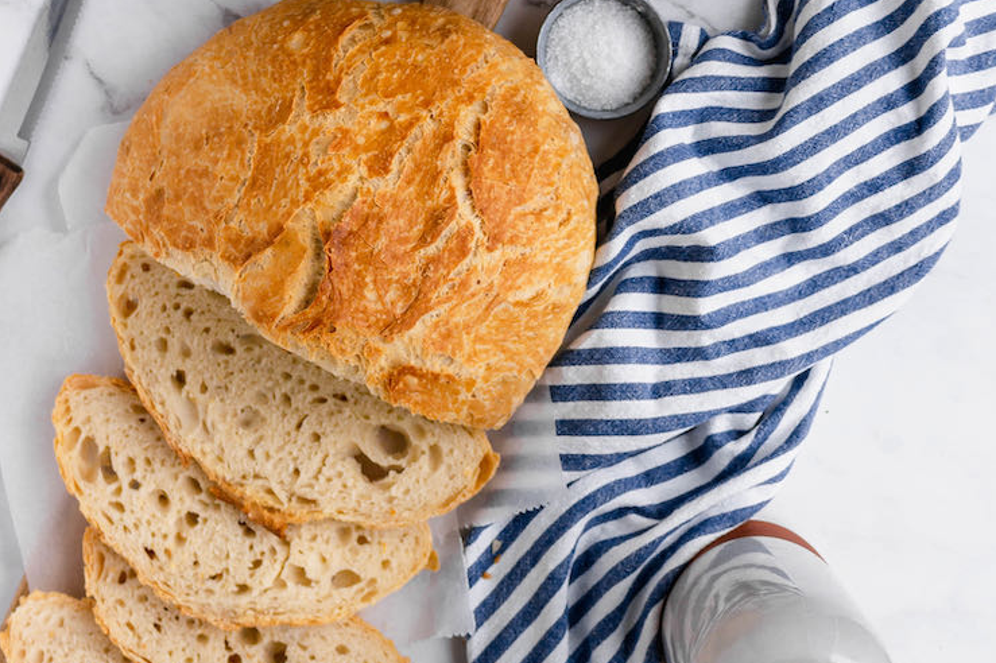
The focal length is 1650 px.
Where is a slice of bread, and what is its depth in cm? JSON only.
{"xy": [281, 411], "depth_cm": 72.5}
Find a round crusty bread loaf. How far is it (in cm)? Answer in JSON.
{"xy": [371, 196], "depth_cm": 66.9}
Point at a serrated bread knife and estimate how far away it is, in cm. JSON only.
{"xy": [4, 147], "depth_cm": 77.3}
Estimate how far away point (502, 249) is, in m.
0.670
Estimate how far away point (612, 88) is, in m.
0.746
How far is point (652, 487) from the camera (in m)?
0.754
